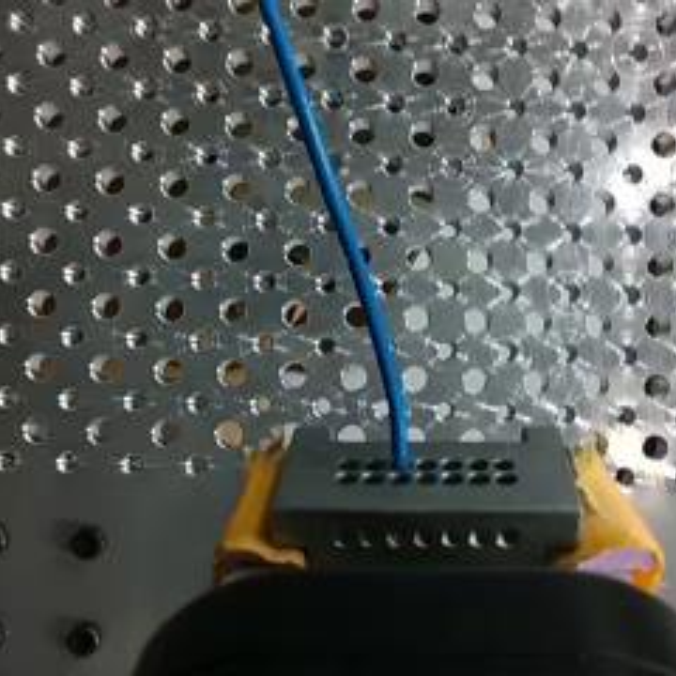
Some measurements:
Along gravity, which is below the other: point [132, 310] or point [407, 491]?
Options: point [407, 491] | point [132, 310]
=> point [132, 310]
